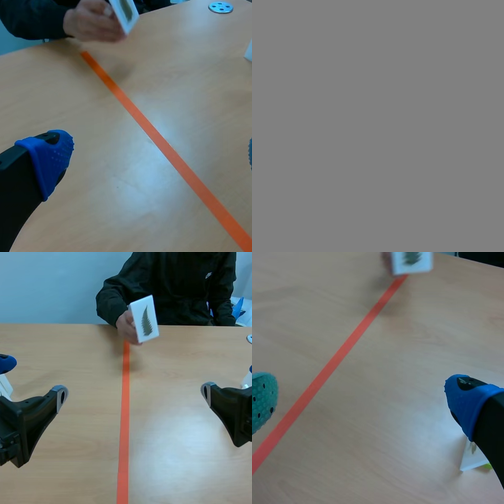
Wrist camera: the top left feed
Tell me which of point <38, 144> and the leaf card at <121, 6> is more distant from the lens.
The leaf card at <121, 6> is the more distant one.
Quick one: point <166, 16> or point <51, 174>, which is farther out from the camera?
Point <166, 16> is the farther one.
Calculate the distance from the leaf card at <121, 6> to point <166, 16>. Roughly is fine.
They're about 11 inches apart.
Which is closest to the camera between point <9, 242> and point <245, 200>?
Point <9, 242>, by the look of it.
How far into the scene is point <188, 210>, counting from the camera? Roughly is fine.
Close to 12 inches.
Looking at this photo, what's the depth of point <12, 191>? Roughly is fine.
Roughly 3 inches from the viewpoint.
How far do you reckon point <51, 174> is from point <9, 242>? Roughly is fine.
Looks like 1 inch.
